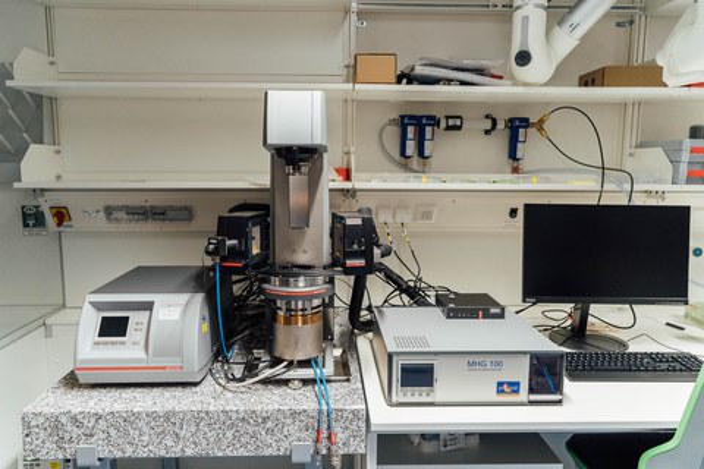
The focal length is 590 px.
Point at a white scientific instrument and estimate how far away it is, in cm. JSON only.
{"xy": [464, 359], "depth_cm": 152.9}
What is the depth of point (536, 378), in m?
1.550
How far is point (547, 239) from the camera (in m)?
1.879
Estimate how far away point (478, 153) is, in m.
2.327
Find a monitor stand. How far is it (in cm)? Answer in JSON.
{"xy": [584, 337], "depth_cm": 194.8}
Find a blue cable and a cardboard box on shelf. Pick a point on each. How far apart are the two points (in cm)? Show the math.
Blue cable: at (220, 314), depth: about 167.4 cm
Cardboard box on shelf: at (624, 76), depth: about 206.3 cm
Gap in the image plane: about 154.4 cm
Depth gap = 206.3 - 167.4 = 38.9 cm
Distance = sqrt(gap in the image plane^2 + depth gap^2) = sqrt(154.4^2 + 38.9^2) = 159.2 cm
